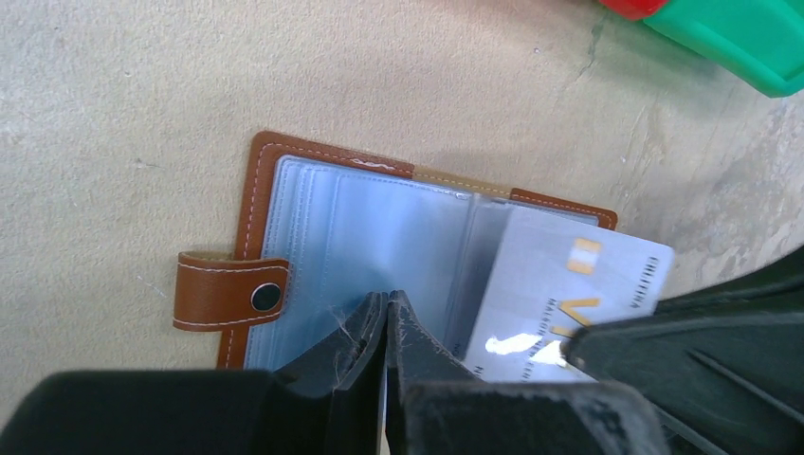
<question>Does the direction the gripper faces take it within 4.2 centimetres of the card holder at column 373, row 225? (Y/N)</question>
<answer>Y</answer>
<question>Advance the TCP 3.1 centimetres along its approach direction: would it remain short of the card holder? (Y/N)</question>
<answer>N</answer>
